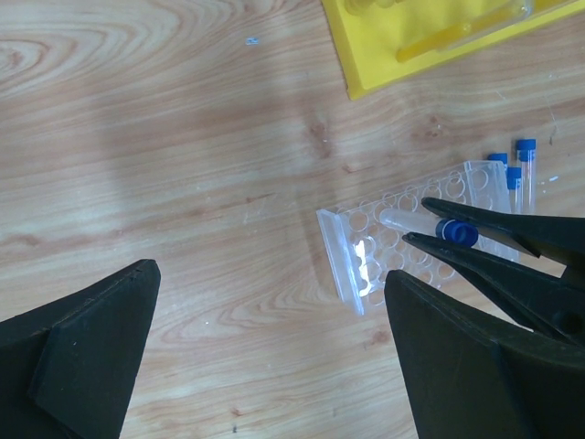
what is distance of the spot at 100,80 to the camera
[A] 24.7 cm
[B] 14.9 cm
A

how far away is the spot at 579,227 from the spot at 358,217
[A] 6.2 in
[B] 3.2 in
A

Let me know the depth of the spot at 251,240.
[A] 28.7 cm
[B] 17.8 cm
A

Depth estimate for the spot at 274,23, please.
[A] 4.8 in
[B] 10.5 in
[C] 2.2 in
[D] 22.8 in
B

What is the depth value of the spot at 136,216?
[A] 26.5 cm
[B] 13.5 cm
A

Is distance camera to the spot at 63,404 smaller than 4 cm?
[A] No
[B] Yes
A

